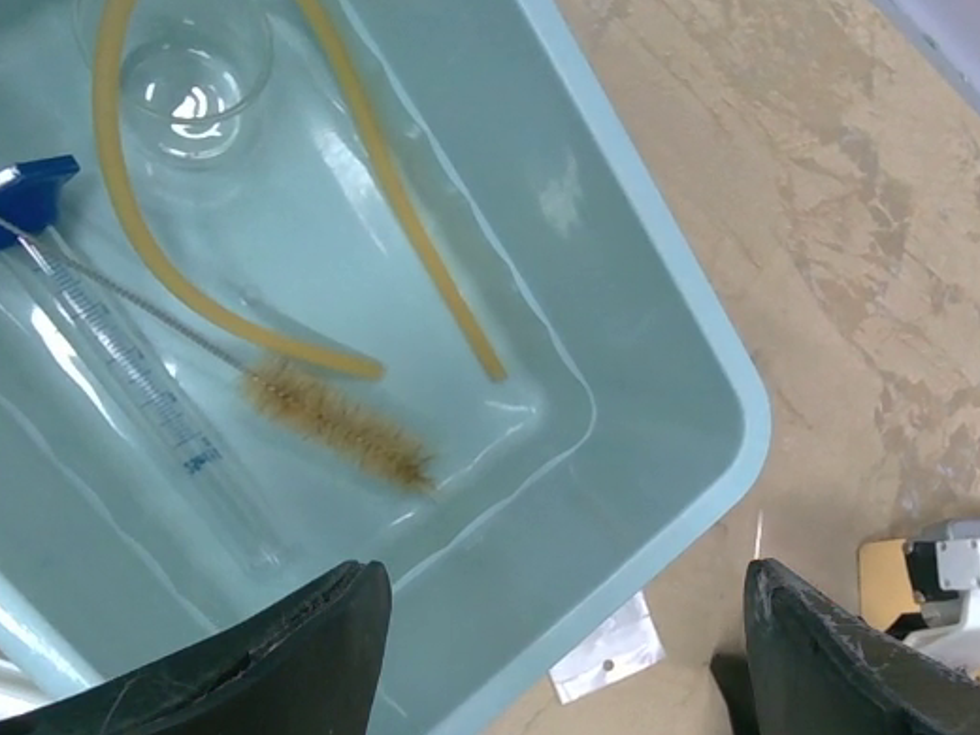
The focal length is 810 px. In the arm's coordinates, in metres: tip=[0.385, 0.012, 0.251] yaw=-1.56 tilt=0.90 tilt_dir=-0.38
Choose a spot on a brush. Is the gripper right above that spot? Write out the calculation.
Brush: pixel (296, 400)
Spot straight below the gripper: (355, 487)
Error right in the image: about -0.025 m
Error up in the image: about 0.037 m
Image right, in the arm's axes = (cos(yaw), sin(yaw)) = (cos(-1.56), sin(-1.56)) = (0.011, -1.000)
Image up, in the arm's axes = (-sin(yaw), cos(yaw)) = (1.000, 0.011)
Move = error right * image right + error up * image up = -0.025 * (0.011, -1.000) + 0.037 * (1.000, 0.011) = (0.037, 0.025) m
New position = tip + move = (0.385, 0.012) + (0.037, 0.025) = (0.422, 0.037) m
Distance to move = sqrt(0.037^2 + 0.025^2) = 0.045 m
Lined up (within 0.02 m)? 0.045 >= 0.02, so no
